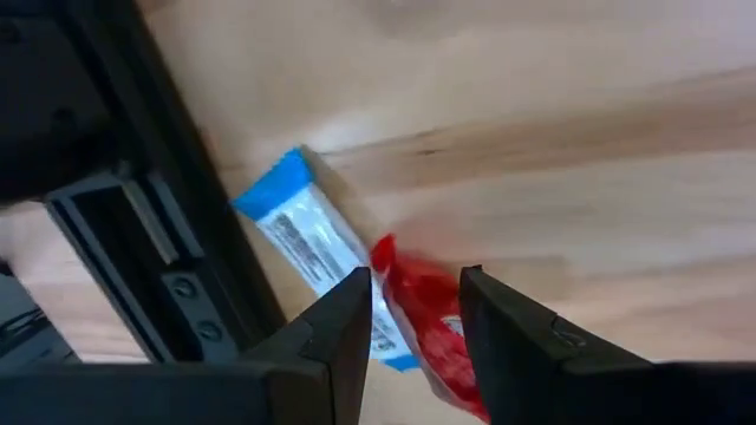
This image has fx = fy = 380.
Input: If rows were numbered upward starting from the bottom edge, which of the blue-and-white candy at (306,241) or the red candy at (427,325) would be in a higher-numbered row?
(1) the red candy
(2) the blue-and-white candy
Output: 2
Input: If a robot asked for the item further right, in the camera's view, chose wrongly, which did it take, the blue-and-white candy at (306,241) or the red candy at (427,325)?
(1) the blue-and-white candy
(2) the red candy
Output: 1
